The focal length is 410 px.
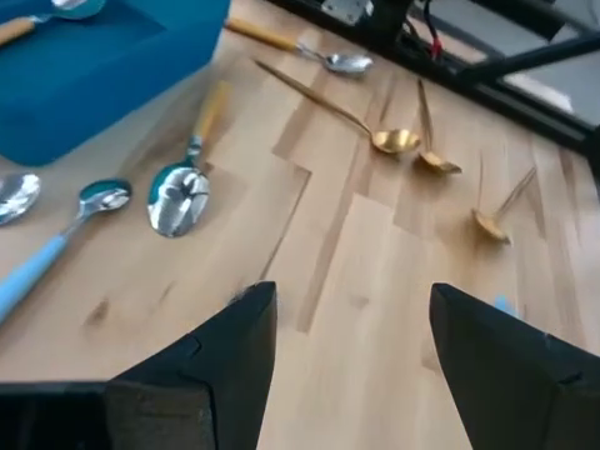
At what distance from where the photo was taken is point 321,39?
0.537 meters

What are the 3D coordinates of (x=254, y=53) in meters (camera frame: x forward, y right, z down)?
(0.472, -0.052, -0.199)

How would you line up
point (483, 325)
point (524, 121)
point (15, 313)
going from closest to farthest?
point (483, 325) < point (15, 313) < point (524, 121)

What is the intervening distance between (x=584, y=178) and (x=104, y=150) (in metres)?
0.588

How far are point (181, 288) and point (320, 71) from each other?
1.082ft

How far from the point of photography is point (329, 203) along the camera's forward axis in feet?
1.199

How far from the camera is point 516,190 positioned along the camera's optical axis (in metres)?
0.469

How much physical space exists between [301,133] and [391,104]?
0.151 metres

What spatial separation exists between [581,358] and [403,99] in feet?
1.617

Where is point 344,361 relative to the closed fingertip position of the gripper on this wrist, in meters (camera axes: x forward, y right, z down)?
(0.170, 0.016, 0.075)

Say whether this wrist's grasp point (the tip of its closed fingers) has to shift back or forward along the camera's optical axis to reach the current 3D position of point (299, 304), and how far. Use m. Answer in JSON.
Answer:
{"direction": "forward", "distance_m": 0.187}

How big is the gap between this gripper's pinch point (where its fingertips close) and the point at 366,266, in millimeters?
230

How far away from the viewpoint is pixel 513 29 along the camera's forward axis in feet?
2.725

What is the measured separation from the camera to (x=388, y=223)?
37.2 cm

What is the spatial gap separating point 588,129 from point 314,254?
0.516m

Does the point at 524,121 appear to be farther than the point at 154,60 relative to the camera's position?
Yes

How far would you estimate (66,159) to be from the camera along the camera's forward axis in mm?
312

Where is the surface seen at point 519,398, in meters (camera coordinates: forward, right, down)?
(0.065, 0.037, 0.029)

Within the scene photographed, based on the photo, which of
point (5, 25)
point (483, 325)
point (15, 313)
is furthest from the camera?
point (5, 25)

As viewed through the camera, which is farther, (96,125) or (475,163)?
(475,163)

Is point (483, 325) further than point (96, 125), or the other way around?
point (96, 125)

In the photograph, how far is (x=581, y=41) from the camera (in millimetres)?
477

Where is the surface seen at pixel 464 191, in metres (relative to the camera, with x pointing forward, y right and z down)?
(0.436, 0.181, -0.036)

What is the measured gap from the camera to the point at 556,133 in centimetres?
56.5

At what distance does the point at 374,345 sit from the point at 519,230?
239mm

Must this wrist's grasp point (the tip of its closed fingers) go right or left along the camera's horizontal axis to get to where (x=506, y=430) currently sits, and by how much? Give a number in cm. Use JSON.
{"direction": "right", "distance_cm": 2.1}

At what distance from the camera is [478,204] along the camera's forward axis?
43.0cm
